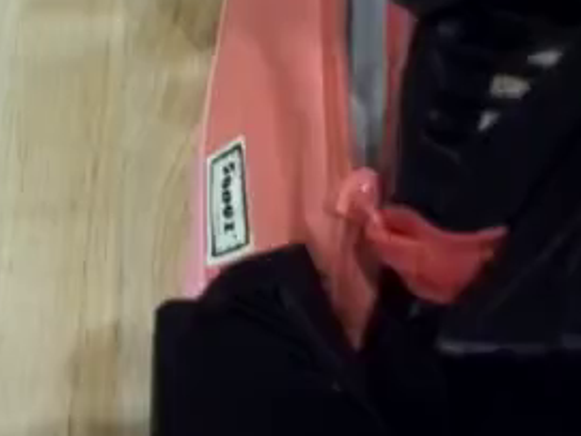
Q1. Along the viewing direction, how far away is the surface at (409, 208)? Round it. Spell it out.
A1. sixteen centimetres

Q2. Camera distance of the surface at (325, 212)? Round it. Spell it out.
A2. sixteen centimetres

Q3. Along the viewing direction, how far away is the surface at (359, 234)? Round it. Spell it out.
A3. sixteen centimetres

